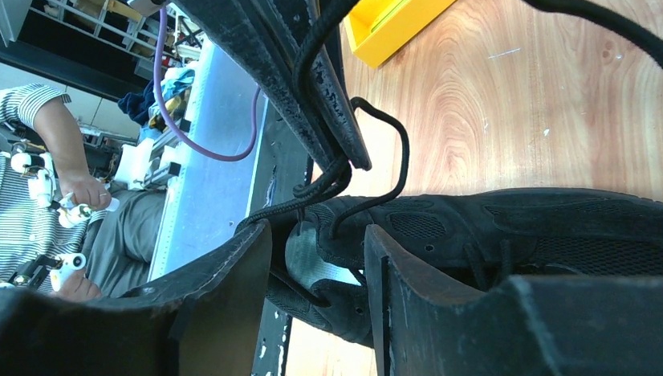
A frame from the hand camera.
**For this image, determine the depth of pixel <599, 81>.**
Pixel <599, 81> sits about 0.193 m away.

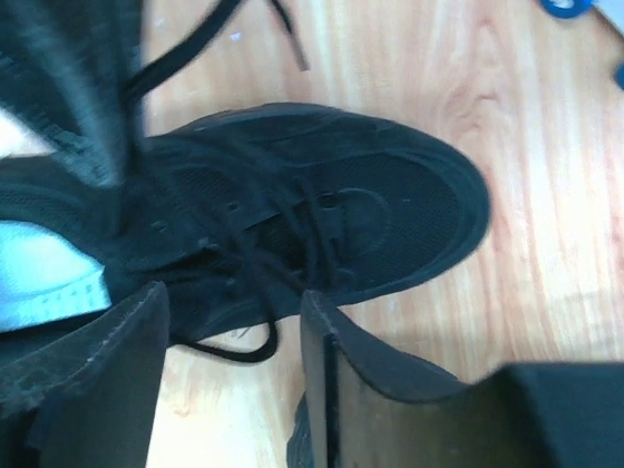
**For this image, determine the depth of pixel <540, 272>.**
Pixel <540, 272> sits about 0.303 m away.

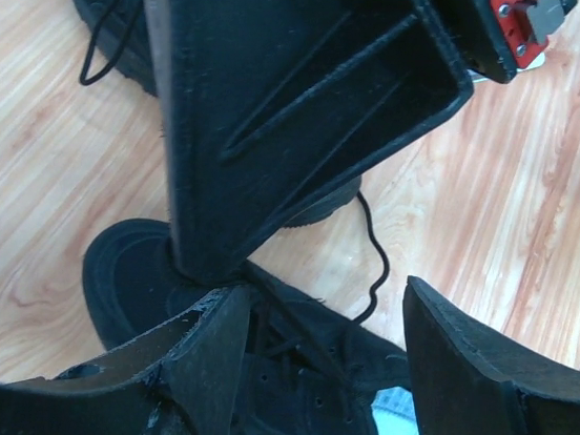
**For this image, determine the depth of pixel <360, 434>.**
Pixel <360, 434> sits about 0.198 m away.

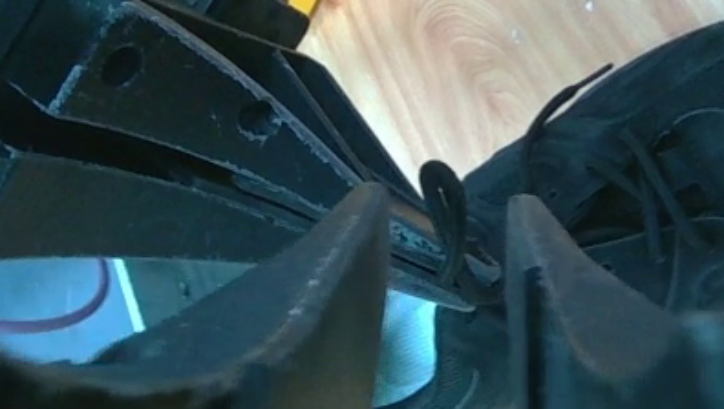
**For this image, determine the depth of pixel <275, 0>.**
Pixel <275, 0> sits about 0.193 m away.

